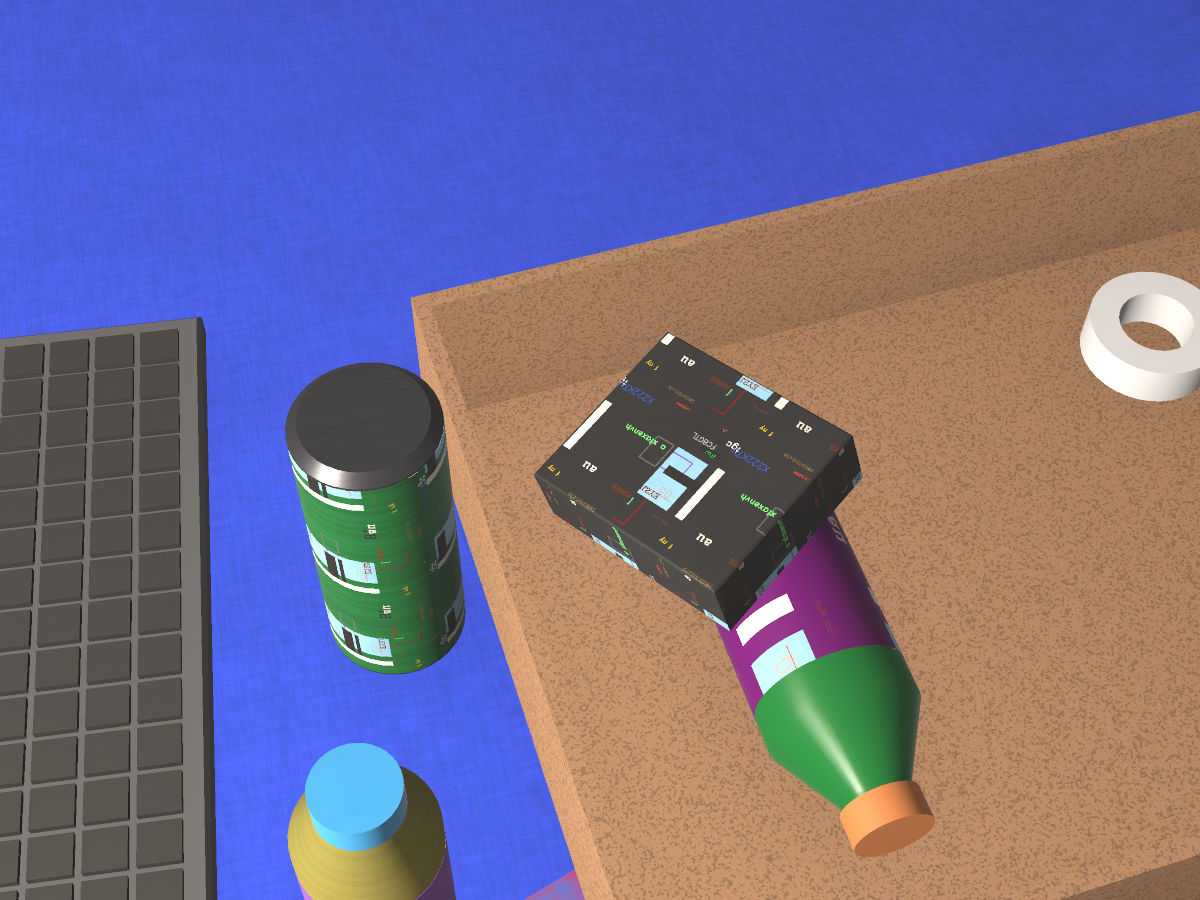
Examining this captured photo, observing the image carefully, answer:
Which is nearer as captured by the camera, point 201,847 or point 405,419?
point 405,419

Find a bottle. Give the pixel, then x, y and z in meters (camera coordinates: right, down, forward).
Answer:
[835, 692], at (0.081, 0.084, 0.607)

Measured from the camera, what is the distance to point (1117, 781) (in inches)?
25.61

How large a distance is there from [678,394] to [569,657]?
11.2 cm

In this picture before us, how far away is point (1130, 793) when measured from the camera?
64.8 centimetres

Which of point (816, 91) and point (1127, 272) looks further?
point (816, 91)

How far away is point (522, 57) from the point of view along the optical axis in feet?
2.90

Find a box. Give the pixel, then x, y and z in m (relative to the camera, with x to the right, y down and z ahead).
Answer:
(700, 478), at (0.036, 0.010, 0.628)

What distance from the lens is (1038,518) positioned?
718 millimetres

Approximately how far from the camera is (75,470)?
2.349 ft

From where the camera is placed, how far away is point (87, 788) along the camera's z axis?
635 mm

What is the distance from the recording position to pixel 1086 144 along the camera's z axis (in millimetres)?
742

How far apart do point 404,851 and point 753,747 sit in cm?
16.3

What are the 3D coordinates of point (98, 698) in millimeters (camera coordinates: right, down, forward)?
(-187, 93, 656)

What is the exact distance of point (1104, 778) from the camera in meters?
0.65

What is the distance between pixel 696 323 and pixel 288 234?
0.20 m

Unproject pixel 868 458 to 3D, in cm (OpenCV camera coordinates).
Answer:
(11.2, 0.4, 73.5)

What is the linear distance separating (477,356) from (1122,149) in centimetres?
28.7

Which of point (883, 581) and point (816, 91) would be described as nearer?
point (883, 581)
